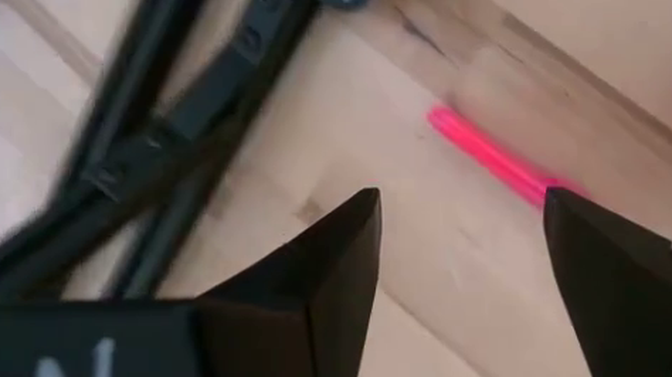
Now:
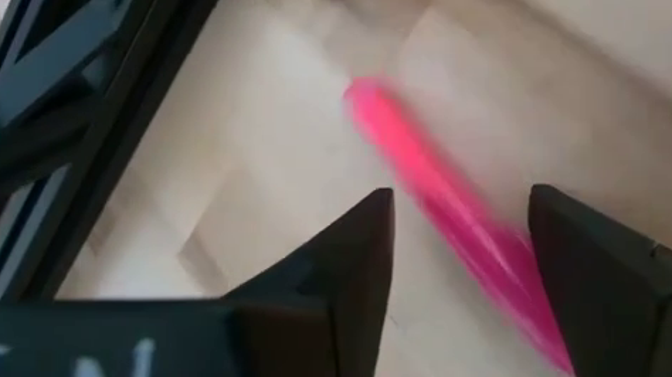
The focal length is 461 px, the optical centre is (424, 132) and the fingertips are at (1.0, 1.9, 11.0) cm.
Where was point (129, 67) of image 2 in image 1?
[256, 88]
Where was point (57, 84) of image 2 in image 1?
[220, 108]
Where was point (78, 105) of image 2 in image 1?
[225, 121]
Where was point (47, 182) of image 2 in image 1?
[190, 175]
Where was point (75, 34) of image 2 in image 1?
[228, 73]
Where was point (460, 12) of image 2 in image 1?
[506, 48]
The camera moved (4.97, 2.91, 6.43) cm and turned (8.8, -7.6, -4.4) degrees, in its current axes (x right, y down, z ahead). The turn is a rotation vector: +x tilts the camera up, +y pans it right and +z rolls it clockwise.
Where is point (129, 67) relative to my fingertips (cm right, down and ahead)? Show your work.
In image 1: (256, 88)
Lens distortion: small
With the camera's turn undone = (256, 88) rotated by (-8.8, 7.6, 4.4) degrees = (324, 149)
Parallax in x = 324 - 129 = 195 px
Pixels from centre = 324 - 424 = -100 px
Depth = (focal length × move right - pixels from centre × move ahead) / parallax = (461 × 4.97 - (-100) × 6.43) / 195 = (2291.17 - (-643)) / 195 = 2934.17 / 195 = 15.0 cm
Right of the camera = (x - centre x) × depth / focal length = (129 - 424) × 15.0 / 461 = -9.6 cm
Down from the camera = (y - centre y) × depth / focal length = (67 - 132) × 15.0 / 461 = -2.1 cm
From the fingertips = (right, down, depth) - fingertips = (-9.6, -2.1, 15.0) - (1.0, 1.9, 11.0) = (-10.6, -4.0, 4.0) cm
Would the fingertips close on that exact spot? no
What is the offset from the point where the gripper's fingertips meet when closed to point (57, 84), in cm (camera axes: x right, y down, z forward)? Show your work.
In image 1: (220, 108)
Lens distortion: small
With the camera's turn undone = (220, 108) rotated by (-8.8, 7.6, 4.4) degrees = (289, 166)
Parallax in x = 289 - 57 = 232 px
Pixels from centre = 289 - 424 = -135 px
Depth = (focal length × move right - pixels from centre × move ahead) / parallax = (461 × 4.97 - (-135) × 6.43) / 232 = (2291.17 - (-868.05)) / 232 = 3159.22 / 232 = 13.6 cm
Right of the camera ≈ -11.0 cm
Down from the camera ≈ -1.4 cm
From the fingertips = (right, down, depth) - fingertips = (-11.0, -1.4, 13.6) - (1.0, 1.9, 11.0) = (-12.0, -3.3, 2.6) cm
Would the fingertips close on that exact spot? no
